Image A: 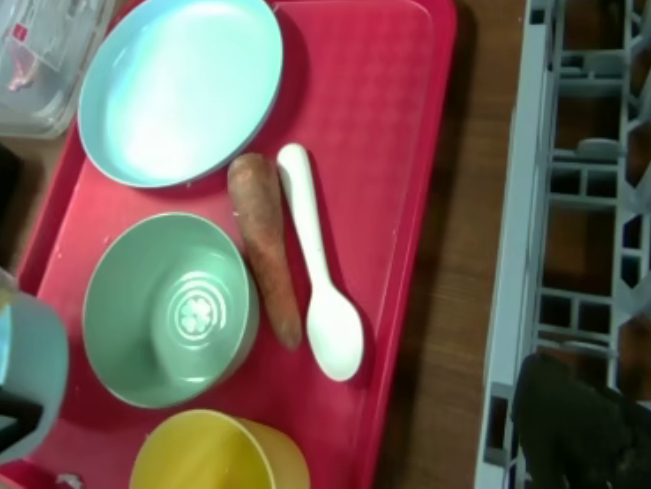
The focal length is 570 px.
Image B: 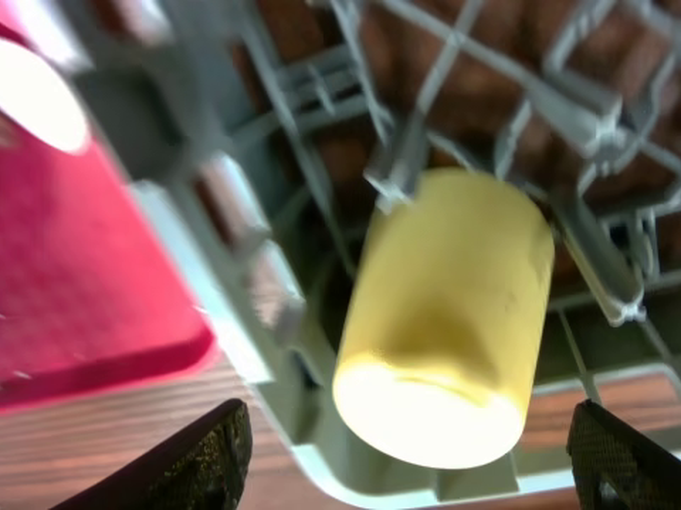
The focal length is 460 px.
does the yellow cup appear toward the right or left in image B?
Right.
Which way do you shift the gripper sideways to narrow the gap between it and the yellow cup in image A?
Left.
